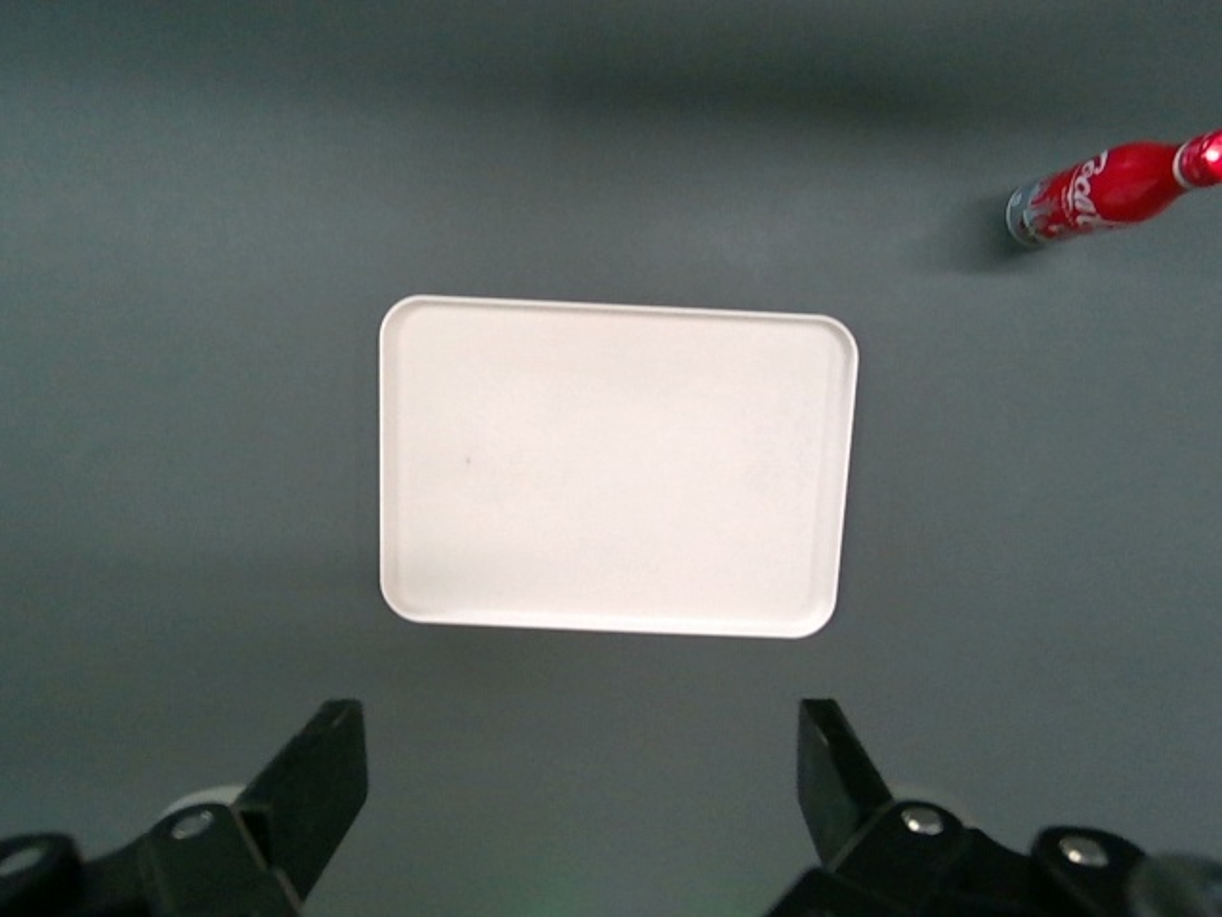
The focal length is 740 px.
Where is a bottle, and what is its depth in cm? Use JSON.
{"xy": [1131, 182], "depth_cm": 43.9}
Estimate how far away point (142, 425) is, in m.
0.58
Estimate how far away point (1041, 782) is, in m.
0.63
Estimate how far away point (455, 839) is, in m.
0.63
